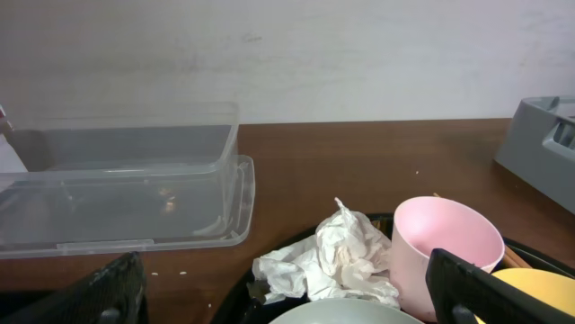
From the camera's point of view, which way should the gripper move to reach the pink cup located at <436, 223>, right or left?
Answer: Right
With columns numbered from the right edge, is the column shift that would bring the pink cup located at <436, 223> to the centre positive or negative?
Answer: Positive
